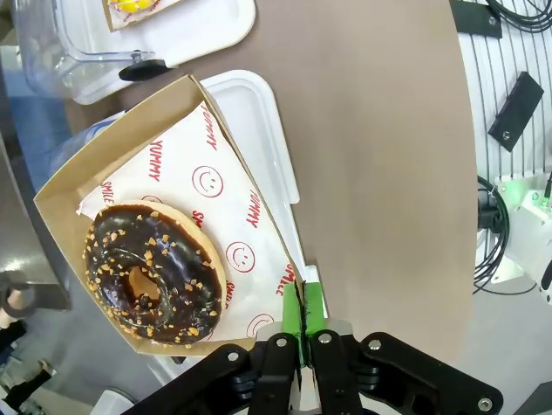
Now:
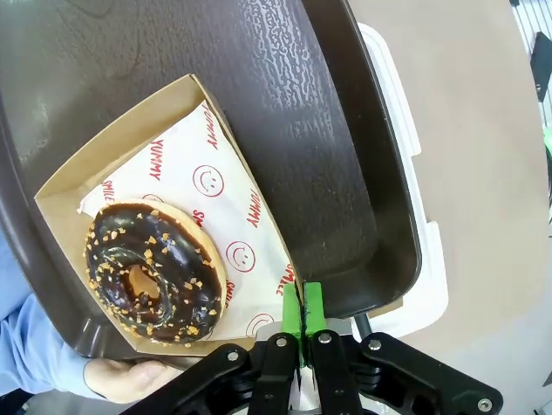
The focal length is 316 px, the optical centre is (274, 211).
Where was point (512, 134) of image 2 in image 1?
[428, 192]
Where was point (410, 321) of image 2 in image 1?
hidden
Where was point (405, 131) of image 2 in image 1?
[284, 180]
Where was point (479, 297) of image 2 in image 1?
hidden
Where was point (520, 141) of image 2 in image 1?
[439, 201]
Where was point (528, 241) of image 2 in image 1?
[441, 302]
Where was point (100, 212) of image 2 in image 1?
moved
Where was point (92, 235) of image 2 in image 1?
moved
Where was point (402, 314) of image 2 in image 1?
hidden
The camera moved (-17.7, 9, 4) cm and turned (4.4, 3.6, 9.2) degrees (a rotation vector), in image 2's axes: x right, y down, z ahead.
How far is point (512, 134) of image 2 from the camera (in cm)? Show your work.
Same point in image 1: (428, 192)
Lens distortion: too large to triangulate
Depth: about 37.1 cm
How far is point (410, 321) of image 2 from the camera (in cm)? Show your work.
Same point in image 1: hidden, so can't triangulate
Depth: about 46.0 cm
